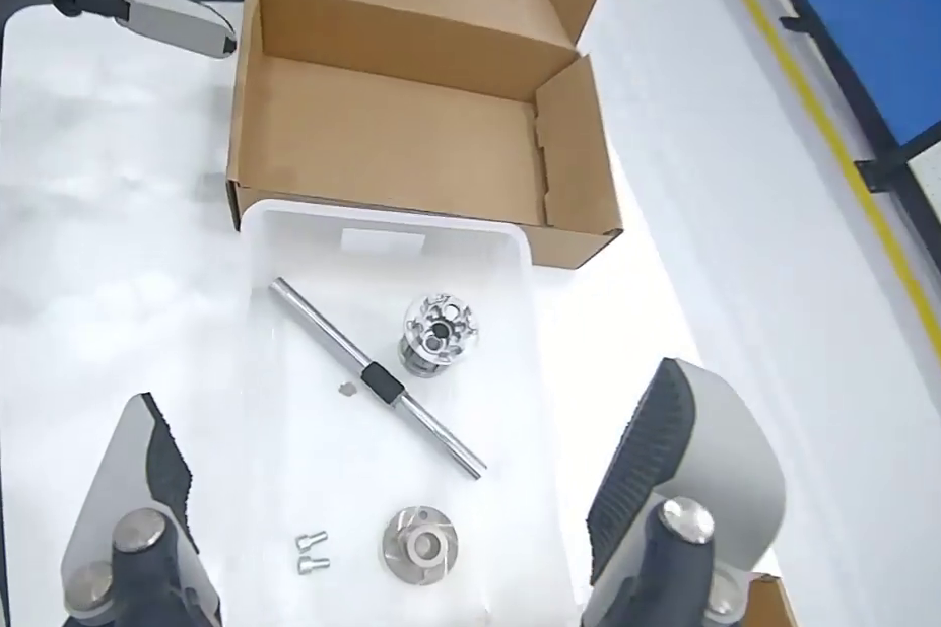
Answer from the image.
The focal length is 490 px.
**Question:** I'm about to grab the flange at pixel (418, 546). How wide is it in centimeters?
**Answer:** 5.7 centimeters

**Question:** The flange at pixel (418, 546) — depth in centimeters?
**Answer:** 35.5 centimeters

